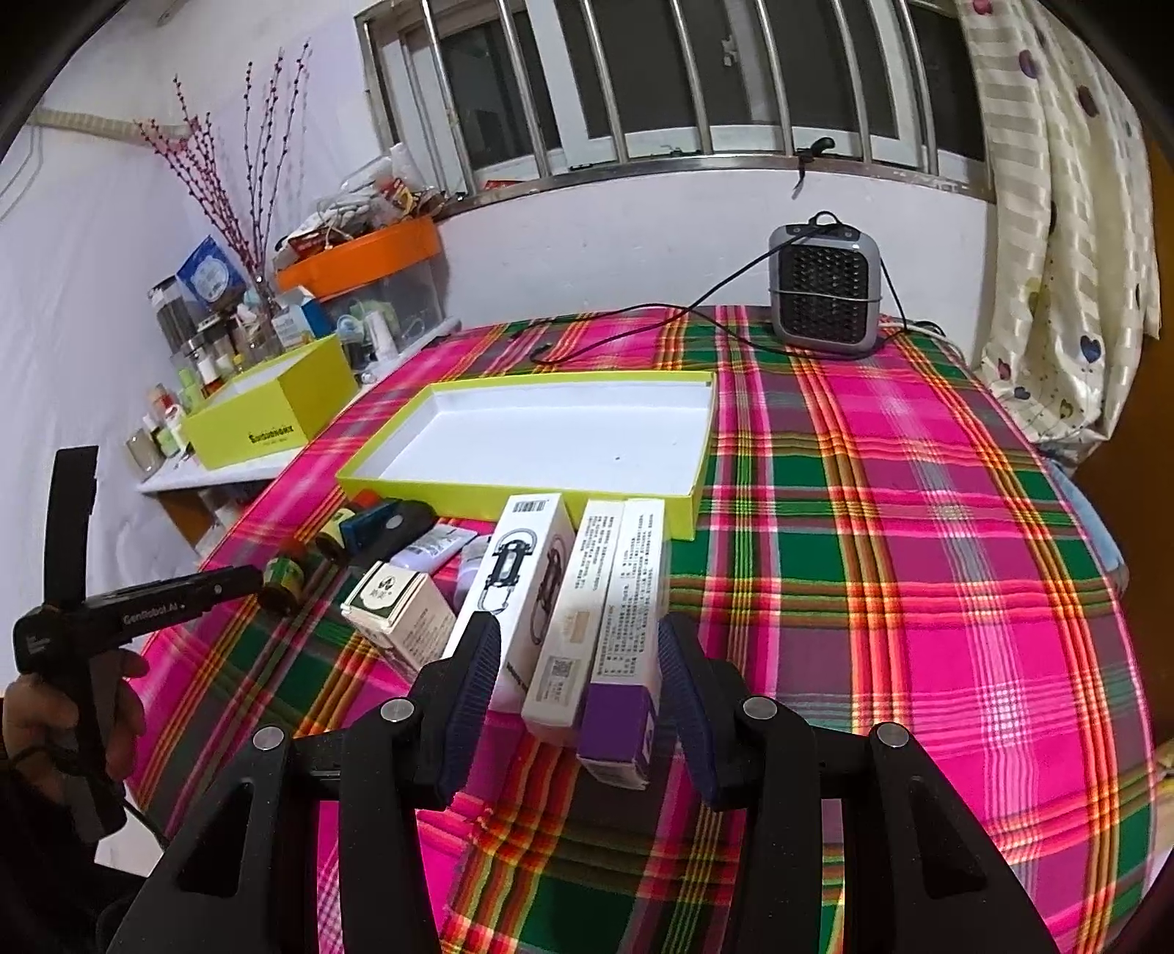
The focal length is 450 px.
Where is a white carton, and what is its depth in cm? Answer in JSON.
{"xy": [552, 707], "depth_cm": 16.0}
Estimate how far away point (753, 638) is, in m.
0.20
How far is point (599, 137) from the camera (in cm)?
61.8
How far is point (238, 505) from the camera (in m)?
0.77
